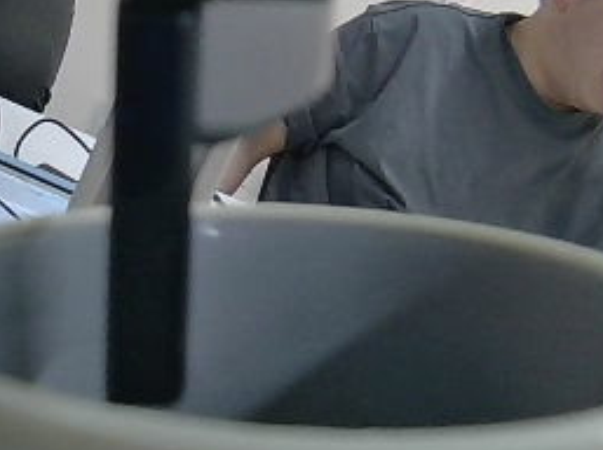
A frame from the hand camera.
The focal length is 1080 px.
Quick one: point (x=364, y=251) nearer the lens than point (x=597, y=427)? no
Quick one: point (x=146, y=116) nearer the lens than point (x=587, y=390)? yes
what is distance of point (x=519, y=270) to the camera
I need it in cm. around 14.7 centimeters
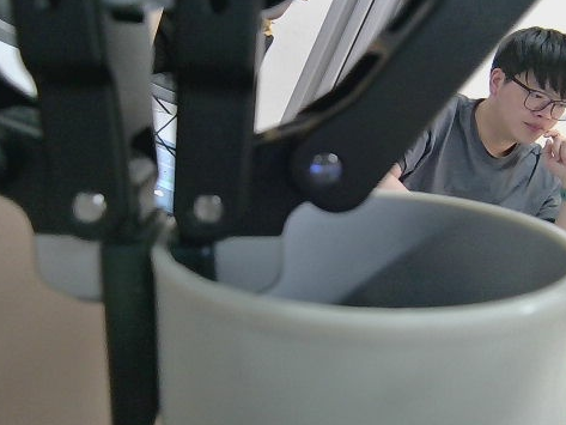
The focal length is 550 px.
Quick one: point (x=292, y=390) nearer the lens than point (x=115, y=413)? yes
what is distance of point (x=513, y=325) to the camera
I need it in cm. around 8.7 centimeters
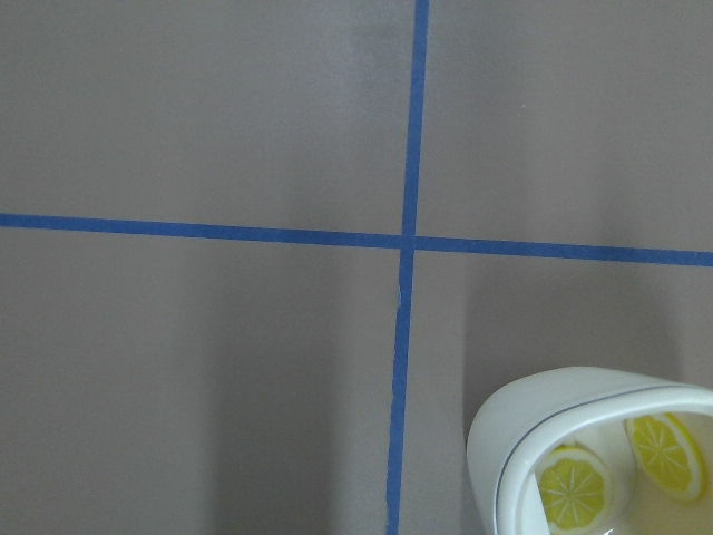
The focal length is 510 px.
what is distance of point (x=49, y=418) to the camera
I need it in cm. around 37.8 centimeters
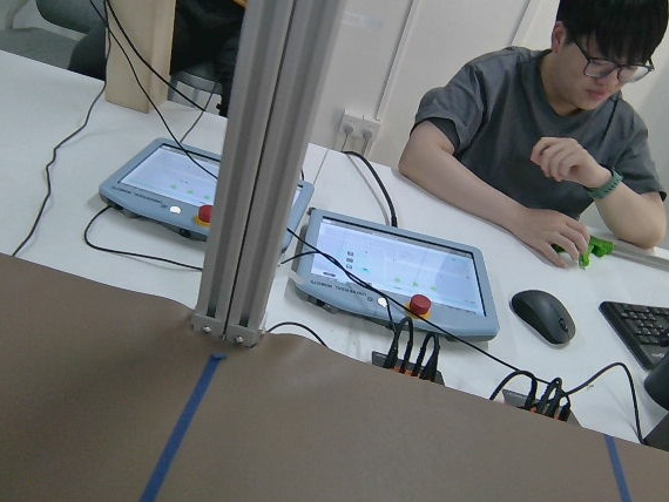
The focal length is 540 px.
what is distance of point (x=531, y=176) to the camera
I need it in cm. around 114.6 centimeters
